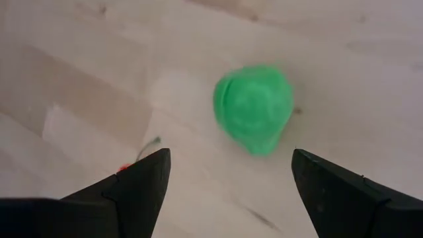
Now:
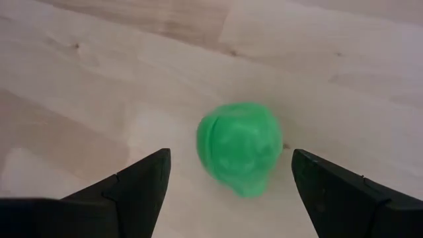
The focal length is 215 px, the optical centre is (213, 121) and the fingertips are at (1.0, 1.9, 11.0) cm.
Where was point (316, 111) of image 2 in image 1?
[330, 77]
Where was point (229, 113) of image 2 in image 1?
[243, 76]
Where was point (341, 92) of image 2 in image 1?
[358, 59]
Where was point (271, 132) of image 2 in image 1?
[283, 95]
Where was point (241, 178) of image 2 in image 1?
[252, 137]
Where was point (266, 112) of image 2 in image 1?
[279, 76]
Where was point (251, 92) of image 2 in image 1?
[268, 57]
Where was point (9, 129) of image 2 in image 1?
[48, 88]
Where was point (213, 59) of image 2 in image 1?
[235, 24]
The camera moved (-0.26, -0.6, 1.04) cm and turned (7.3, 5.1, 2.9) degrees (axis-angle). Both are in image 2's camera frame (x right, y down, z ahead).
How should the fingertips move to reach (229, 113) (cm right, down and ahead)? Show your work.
Same point in image 1: (243, 76)
Lens distortion: small
Corrected for the turn = (243, 76) rotated by (-7.3, -5.1, -2.9) degrees = (222, 103)
Disparity in y = 103 - 113 = -10 px
Pixels from centre = 103 - 121 = -18 px
Depth = (focal length * move down - pixels from centre * move ahead) / disparity = (215 * (-0.6) - (-18) * 1.04) / (-10) = (-129 - (-18.72)) / (-10) = -110.28 / (-10) = 11.0 cm
Right of the camera = (x - centre x) * depth / focal length = (229 - 213) * 11.0 / 215 = 0.8 cm
Down from the camera = (y - centre y) * depth / focal length = (113 - 121) * 11.0 / 215 = -0.4 cm
From the fingertips = (right, down, depth) - fingertips = (0.8, -0.4, 11.0) - (1.0, 1.9, 11.0) = (-0.2, -2.3, 0.0) cm
Would the fingertips close on that exact spot? no
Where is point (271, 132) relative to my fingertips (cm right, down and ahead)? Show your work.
Same point in image 1: (283, 95)
Lens distortion: small
Corrected for the turn = (283, 95) rotated by (-7.3, -5.1, -2.9) degrees = (261, 120)
Disparity in y = 120 - 132 = -12 px
Pixels from centre = 120 - 121 = -1 px
Depth = (focal length * move down - pixels from centre * move ahead) / disparity = (215 * (-0.6) - (-1) * 1.04) / (-12) = (-129 - (-1.04)) / (-12) = -127.96 / (-12) = 10.7 cm
Right of the camera = (x - centre x) * depth / focal length = (271 - 213) * 10.7 / 215 = 2.9 cm
Down from the camera = (y - centre y) * depth / focal length = (132 - 121) * 10.7 / 215 = 0.5 cm
From the fingertips = (right, down, depth) - fingertips = (2.9, 0.5, 10.7) - (1.0, 1.9, 11.0) = (1.9, -1.4, -0.3) cm
Would the fingertips close on that exact spot? maybe
